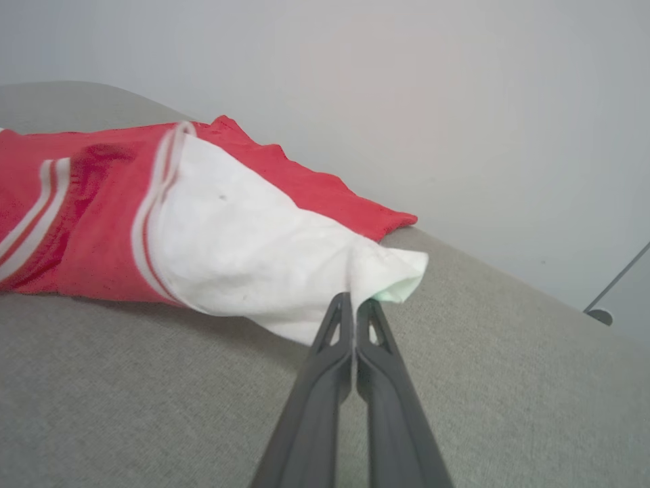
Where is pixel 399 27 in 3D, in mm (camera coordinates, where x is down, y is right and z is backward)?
(-317, 110, -481)

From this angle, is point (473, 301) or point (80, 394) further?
point (473, 301)

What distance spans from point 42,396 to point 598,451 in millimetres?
347

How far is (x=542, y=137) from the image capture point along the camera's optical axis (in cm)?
44.9

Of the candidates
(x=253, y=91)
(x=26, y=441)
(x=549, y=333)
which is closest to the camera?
(x=26, y=441)

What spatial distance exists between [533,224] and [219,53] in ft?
2.100

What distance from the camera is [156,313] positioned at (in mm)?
230

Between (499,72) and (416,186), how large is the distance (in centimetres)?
20.6

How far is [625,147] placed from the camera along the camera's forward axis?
0.405 m

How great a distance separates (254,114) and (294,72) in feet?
0.409

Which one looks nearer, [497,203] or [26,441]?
[26,441]

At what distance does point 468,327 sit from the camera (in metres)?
0.280

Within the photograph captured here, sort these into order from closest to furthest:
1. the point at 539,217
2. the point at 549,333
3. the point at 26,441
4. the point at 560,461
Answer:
the point at 26,441, the point at 560,461, the point at 549,333, the point at 539,217

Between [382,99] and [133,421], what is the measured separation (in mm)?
522

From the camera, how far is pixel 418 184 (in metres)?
0.568

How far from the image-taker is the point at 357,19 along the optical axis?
0.505 metres

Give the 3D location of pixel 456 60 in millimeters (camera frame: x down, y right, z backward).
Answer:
(-261, 188, -462)

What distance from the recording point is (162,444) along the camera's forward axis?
0.176 meters

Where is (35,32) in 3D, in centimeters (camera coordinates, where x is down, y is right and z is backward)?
(-52.7, -72.2, -85.3)

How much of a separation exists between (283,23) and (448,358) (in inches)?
22.80

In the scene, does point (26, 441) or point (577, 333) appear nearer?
point (26, 441)

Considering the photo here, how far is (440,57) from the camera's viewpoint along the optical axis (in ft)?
1.547

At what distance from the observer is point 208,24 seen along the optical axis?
0.635 m
